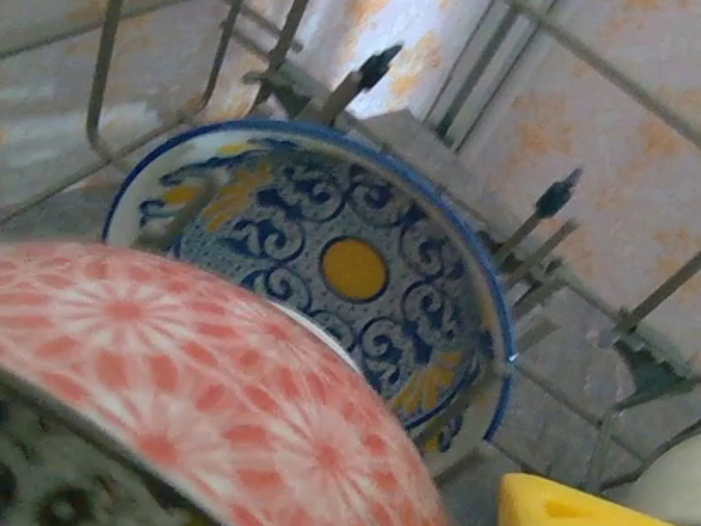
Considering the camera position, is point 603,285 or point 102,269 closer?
point 102,269

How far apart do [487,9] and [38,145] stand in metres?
0.295

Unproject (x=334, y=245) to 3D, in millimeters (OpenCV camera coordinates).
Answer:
(-5, -6, 222)

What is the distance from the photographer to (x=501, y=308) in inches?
6.26

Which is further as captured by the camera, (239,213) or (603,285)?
(603,285)

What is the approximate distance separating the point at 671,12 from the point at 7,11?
13.96 inches

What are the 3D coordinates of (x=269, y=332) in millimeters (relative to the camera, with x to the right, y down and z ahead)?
(-9, 8, 77)

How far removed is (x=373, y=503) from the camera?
0.222ft

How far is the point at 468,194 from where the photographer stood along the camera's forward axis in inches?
17.04

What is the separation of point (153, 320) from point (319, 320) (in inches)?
6.67

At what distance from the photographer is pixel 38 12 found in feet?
0.791

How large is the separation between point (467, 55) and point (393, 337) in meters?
0.297

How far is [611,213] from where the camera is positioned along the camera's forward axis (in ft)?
1.501

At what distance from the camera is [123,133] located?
0.992 feet

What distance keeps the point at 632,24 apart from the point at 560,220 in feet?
0.483

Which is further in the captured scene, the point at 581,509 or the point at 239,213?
the point at 239,213

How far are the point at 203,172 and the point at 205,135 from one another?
20 mm

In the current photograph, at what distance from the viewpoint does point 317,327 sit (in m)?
0.240

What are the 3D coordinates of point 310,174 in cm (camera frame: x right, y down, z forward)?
(-1.2, -2.7, 20.8)

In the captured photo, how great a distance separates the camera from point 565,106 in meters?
0.455

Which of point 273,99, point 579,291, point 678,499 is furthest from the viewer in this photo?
point 579,291

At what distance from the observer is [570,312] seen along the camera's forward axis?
0.394 metres

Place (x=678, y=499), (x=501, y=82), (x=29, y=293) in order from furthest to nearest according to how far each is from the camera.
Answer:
(x=501, y=82), (x=678, y=499), (x=29, y=293)
